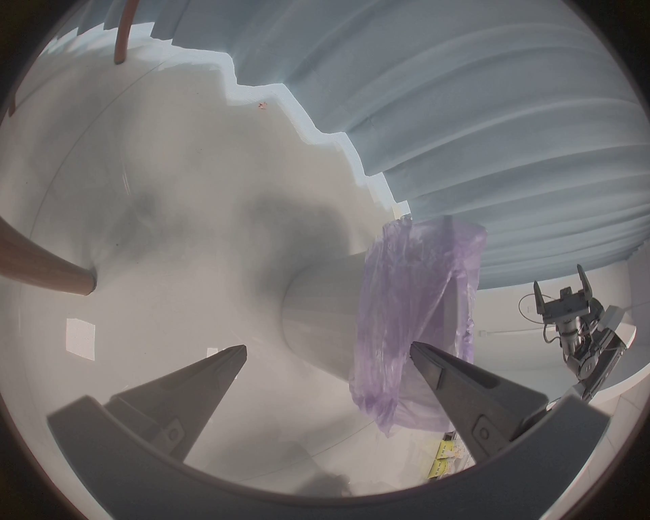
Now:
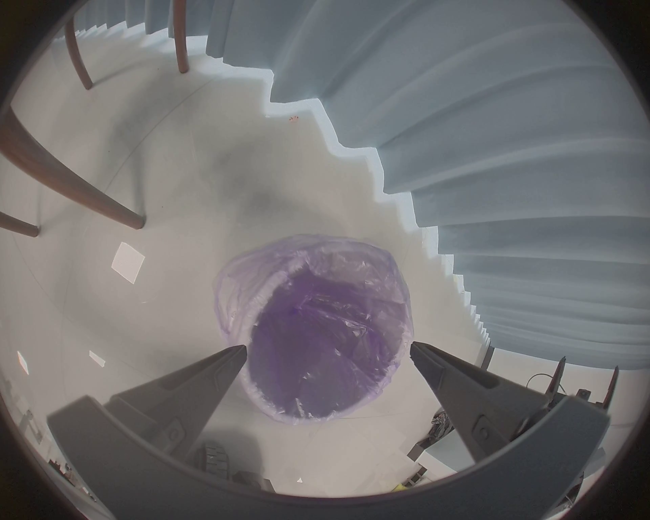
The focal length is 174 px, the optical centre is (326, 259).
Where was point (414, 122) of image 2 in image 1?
[388, 103]
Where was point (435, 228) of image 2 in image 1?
[405, 201]
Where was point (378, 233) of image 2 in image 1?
[369, 216]
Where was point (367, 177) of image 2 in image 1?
[345, 163]
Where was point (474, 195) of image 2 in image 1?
[445, 162]
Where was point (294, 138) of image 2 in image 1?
[270, 127]
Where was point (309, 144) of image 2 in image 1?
[287, 133]
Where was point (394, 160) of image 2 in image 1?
[369, 142]
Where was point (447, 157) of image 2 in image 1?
[426, 132]
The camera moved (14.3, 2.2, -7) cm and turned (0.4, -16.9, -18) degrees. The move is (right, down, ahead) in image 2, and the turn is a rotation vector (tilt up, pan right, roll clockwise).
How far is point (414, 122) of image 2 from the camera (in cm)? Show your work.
Match in image 1: (388, 103)
Lens distortion: too large to triangulate
Depth ~ 32.7 cm
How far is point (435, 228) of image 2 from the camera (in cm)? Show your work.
Match in image 1: (405, 201)
Lens distortion: too large to triangulate
Depth ~ 66.5 cm
